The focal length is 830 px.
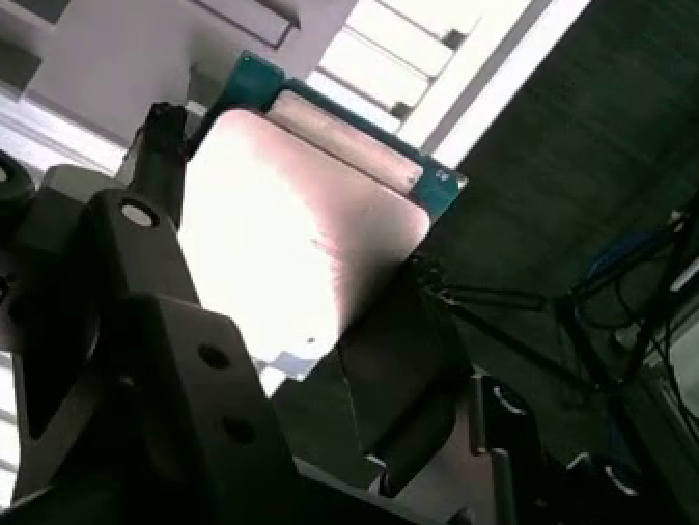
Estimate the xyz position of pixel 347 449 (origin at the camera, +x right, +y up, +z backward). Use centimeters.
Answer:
(-0.6, -36.9, -164.0)

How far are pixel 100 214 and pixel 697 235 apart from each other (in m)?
1.35

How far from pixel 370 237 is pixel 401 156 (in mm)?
15

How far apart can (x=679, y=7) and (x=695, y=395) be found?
2.128ft

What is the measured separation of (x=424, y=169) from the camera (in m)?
0.14

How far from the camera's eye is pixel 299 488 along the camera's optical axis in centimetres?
7.4

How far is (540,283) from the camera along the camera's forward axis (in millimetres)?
1504

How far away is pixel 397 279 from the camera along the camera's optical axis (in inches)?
5.93

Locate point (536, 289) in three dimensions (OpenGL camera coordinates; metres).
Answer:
(0.322, -0.048, -1.509)

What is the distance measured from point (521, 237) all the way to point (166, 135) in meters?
1.35

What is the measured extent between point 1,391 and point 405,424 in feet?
1.30

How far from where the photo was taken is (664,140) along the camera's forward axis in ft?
4.52

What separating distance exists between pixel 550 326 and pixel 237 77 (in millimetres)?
1405

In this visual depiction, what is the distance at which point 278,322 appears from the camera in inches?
5.99

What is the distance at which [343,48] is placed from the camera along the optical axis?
380 mm

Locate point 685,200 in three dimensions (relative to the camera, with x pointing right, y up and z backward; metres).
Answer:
(0.543, 0.101, -1.442)

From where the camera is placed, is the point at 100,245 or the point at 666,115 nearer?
the point at 100,245

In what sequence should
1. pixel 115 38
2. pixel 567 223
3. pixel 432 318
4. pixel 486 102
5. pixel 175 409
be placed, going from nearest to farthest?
pixel 175 409
pixel 432 318
pixel 115 38
pixel 486 102
pixel 567 223

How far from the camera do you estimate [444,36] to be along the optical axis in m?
0.38

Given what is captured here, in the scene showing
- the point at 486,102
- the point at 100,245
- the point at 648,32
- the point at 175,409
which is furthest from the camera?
the point at 648,32

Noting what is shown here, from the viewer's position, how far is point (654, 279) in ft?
4.63

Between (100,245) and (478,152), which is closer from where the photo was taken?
(100,245)
